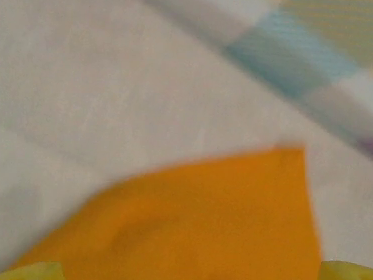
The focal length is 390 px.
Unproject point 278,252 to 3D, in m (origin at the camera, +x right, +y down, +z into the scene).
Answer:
(0.078, 0.096, 0.335)

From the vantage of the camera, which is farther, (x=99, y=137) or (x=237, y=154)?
(x=237, y=154)

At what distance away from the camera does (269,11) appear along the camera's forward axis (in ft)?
0.939

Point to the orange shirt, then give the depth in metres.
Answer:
(203,243), 0.311 metres

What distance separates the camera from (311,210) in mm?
355

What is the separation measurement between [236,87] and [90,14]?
0.137m

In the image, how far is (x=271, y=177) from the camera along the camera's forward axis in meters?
0.344

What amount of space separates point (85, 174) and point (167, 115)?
0.080m

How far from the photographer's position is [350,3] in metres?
0.251

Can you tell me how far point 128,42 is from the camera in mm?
314

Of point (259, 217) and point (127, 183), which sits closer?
point (127, 183)

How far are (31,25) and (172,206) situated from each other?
172 mm

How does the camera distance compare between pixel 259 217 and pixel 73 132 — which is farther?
pixel 259 217

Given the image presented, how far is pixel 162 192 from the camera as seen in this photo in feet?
1.001

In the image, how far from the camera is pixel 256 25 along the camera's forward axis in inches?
12.02

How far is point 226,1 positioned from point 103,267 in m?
0.215

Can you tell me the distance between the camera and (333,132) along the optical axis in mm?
383

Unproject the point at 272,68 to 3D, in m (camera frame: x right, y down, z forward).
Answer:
(0.076, -0.063, 0.347)
